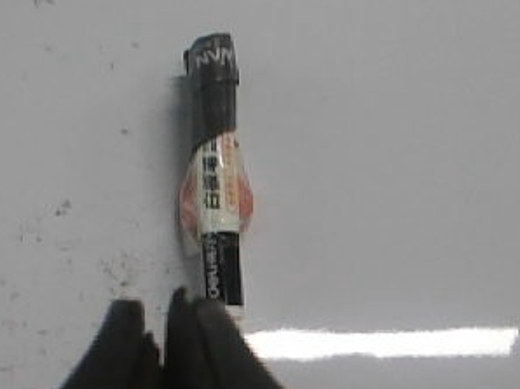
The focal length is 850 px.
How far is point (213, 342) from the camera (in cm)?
10.5
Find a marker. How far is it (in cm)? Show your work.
Location: (217, 203)
Endpoints: (185, 177), (245, 177)
Span in pixels = 245 − 185 = 60 px
True span ≈ 2.3 cm
Distance from the camera = focal length × true span ÷ span in pixels = 850 × 2.3 ÷ 60 = 32.6 cm
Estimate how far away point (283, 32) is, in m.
0.372
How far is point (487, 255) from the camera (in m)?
0.348
